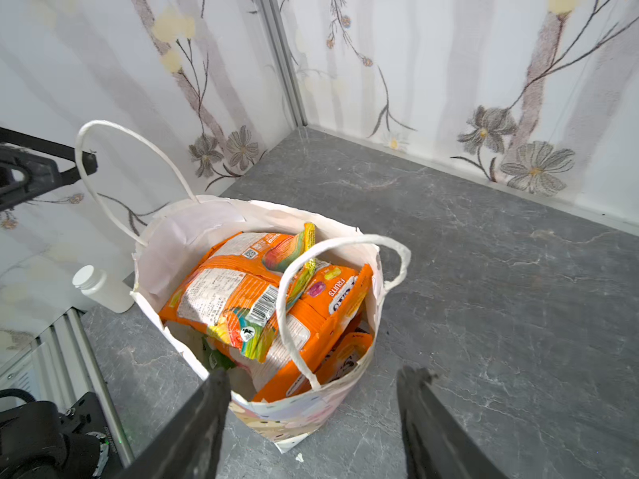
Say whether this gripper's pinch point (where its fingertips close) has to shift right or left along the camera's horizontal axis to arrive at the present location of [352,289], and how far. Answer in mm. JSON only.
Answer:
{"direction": "right", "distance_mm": 33}

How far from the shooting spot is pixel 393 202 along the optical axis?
0.558 meters

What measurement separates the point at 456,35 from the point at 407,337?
0.462 metres

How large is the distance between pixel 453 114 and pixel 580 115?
18.5 cm

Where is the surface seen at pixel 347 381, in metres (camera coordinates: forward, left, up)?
(0.199, -0.020, -0.095)

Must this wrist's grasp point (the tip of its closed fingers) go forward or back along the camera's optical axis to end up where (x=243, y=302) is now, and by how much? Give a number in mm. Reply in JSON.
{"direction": "forward", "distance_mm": 121}

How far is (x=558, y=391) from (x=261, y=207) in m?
0.408

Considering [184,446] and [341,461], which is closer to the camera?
[184,446]

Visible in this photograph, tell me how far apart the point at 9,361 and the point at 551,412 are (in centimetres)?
92.0

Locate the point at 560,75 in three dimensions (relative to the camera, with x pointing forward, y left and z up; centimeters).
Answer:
(39.8, -35.0, 22.4)

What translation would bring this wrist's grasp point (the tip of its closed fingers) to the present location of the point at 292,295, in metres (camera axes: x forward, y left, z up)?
(0.133, 0.018, 0.003)

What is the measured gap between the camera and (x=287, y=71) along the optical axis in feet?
2.336

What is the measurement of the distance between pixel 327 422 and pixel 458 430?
0.353 meters

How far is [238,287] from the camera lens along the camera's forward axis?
0.748ft

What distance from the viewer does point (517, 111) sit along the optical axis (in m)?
0.461

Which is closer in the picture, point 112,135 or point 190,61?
point 112,135

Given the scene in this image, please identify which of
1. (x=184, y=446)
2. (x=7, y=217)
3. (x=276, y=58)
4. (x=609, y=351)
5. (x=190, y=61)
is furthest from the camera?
(x=276, y=58)

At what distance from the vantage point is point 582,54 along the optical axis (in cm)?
37.1

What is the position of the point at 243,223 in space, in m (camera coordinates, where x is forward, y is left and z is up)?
(0.317, 0.090, 0.018)

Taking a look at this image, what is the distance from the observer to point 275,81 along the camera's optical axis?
725 mm

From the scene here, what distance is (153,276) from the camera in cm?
26.8

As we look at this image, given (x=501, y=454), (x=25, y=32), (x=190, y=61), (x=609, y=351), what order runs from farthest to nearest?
1. (x=190, y=61)
2. (x=25, y=32)
3. (x=609, y=351)
4. (x=501, y=454)

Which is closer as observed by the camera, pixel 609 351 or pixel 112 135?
pixel 609 351

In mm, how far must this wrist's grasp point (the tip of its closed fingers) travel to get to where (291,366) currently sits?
111

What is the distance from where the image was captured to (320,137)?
2.438ft

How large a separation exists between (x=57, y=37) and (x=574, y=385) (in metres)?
0.862

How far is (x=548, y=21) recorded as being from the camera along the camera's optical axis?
0.368 meters
